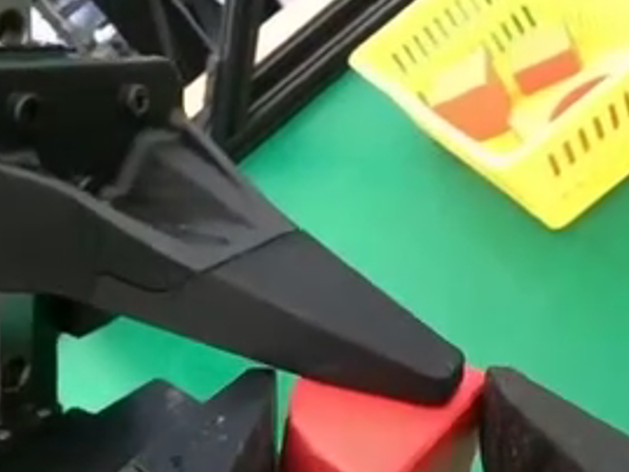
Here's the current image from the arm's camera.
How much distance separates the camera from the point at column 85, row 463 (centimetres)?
12.7 cm
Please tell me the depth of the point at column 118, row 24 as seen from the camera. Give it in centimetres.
84.6 cm
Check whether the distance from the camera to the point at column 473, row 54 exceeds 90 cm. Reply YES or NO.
NO
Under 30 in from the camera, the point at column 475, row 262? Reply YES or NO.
YES
